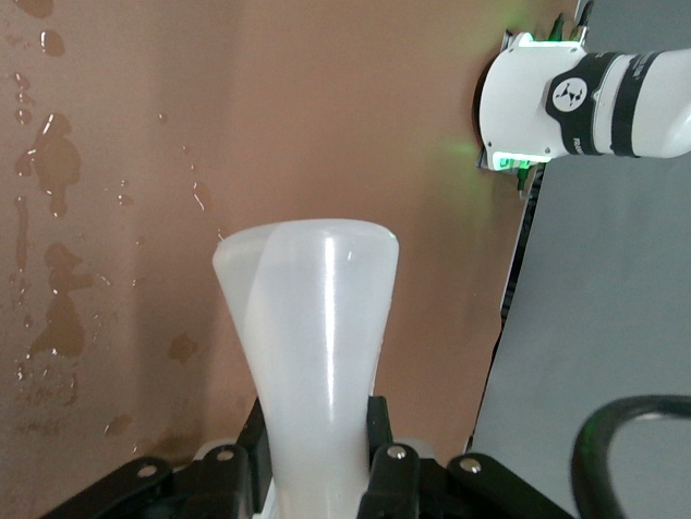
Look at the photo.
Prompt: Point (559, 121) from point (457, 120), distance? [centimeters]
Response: It's about 12.3 centimeters.

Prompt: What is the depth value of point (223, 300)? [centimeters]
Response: It's roughly 38.6 centimeters from the lens.

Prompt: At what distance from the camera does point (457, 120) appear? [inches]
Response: I'd estimate 21.7 inches.

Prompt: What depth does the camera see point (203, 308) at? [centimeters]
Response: Looks like 37.3 centimeters.

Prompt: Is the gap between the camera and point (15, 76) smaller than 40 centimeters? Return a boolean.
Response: true

